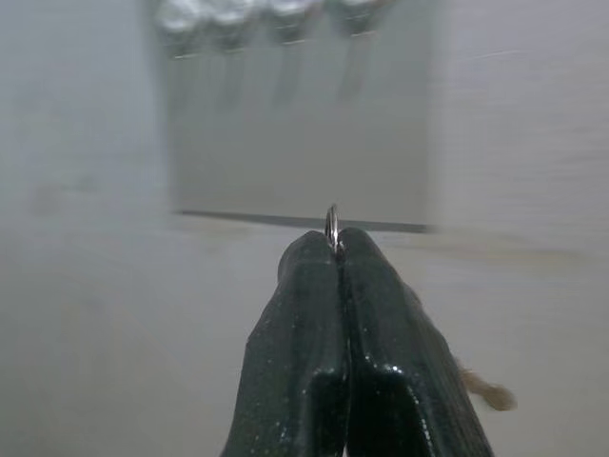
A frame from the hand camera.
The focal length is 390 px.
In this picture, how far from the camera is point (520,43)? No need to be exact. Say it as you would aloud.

Twelve inches.

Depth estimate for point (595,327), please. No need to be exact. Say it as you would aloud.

Thirteen inches.

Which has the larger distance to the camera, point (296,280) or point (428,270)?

Point (428,270).

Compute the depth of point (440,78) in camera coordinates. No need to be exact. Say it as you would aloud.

Thirteen inches.

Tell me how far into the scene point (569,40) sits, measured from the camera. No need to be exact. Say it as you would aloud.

Eleven inches.

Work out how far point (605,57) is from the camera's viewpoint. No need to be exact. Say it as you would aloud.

Eleven inches.

